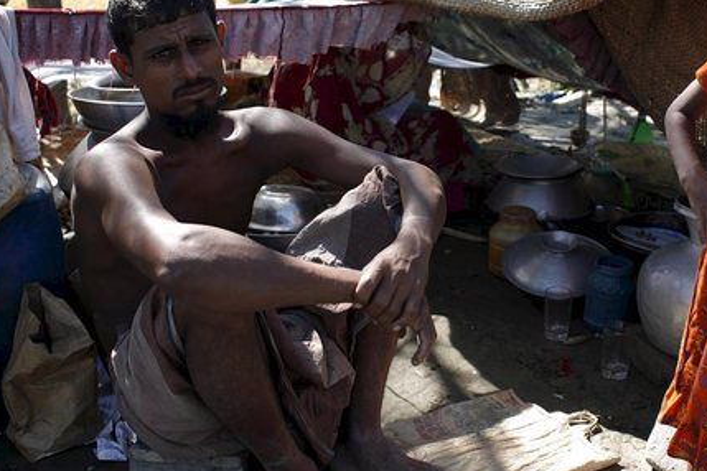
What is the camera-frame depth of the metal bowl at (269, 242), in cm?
335.4
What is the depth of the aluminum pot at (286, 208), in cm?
354.7
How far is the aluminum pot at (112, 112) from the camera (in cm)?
347.1
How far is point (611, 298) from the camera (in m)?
3.527
